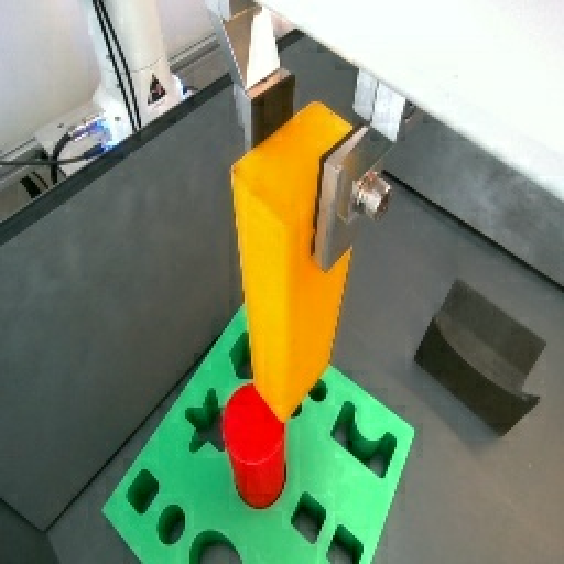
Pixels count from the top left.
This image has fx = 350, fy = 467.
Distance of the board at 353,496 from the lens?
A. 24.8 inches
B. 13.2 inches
B.
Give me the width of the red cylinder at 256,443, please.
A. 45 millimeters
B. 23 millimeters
A.
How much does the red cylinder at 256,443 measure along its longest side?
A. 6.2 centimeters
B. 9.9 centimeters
B.
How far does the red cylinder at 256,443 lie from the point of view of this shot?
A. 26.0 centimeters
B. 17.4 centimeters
A.
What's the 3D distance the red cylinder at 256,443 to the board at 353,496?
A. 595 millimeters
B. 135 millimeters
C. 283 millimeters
B.
